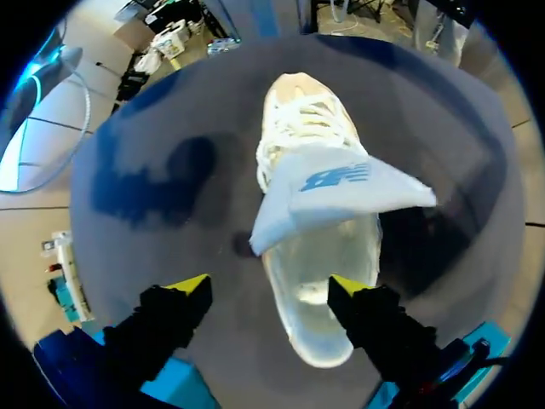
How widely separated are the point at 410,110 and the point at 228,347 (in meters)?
0.48

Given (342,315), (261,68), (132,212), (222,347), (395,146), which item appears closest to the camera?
(342,315)

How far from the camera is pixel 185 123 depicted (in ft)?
0.80

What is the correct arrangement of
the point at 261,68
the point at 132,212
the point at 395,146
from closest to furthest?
the point at 395,146, the point at 261,68, the point at 132,212

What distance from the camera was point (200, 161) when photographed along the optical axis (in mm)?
237

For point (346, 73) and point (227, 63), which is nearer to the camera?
point (346, 73)

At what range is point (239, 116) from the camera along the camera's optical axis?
0.22 m

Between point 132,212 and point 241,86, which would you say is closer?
point 241,86

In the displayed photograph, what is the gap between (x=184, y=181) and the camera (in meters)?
0.24

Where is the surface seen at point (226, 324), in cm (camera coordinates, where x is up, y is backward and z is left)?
(-18.2, -23.7, 7.1)

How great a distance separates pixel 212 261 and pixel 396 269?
253 millimetres

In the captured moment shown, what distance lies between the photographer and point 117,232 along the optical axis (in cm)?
28.7

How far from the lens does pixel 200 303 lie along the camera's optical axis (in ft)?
0.28

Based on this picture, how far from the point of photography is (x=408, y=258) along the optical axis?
0.599ft

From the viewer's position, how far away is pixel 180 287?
78 millimetres

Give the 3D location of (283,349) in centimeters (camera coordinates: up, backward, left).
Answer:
(-22.1, -21.9, -1.9)

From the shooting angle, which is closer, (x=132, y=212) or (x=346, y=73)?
(x=346, y=73)

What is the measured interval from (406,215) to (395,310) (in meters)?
0.18

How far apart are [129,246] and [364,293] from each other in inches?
15.41

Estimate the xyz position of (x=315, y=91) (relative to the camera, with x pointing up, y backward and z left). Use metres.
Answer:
(0.112, -0.142, -0.043)

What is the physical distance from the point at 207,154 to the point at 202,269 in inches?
6.53

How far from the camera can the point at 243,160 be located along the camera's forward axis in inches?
8.81

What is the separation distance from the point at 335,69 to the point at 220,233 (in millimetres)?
291
